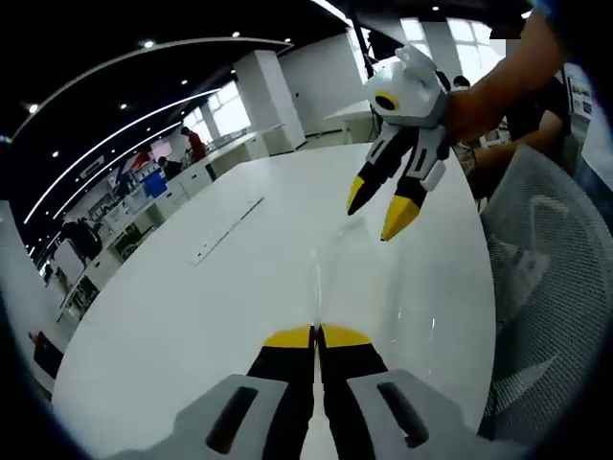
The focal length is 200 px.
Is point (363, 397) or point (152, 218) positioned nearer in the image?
point (363, 397)

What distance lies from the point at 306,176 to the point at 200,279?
0.455 meters

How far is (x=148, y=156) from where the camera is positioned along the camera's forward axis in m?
4.324

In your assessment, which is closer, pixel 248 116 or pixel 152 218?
pixel 152 218

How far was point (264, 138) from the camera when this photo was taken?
12.923 ft

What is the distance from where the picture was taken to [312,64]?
3422mm

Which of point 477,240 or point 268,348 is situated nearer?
point 268,348

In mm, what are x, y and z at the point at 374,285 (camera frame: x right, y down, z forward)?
(90, 77, 264)

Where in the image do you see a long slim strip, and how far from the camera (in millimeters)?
[226,230], 519 millimeters

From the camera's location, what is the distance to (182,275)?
16.35 inches

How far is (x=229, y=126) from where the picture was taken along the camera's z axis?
489.6 cm

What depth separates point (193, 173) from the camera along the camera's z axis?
2074mm

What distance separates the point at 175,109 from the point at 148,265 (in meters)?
6.196

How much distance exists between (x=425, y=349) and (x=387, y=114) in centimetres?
26.0

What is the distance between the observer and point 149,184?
1.699m

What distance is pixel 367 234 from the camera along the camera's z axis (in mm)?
351

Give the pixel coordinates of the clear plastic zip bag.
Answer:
(359, 278)

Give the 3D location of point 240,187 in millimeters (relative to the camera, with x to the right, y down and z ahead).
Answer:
(-292, -176, 793)

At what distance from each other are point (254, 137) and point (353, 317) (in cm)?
318.5
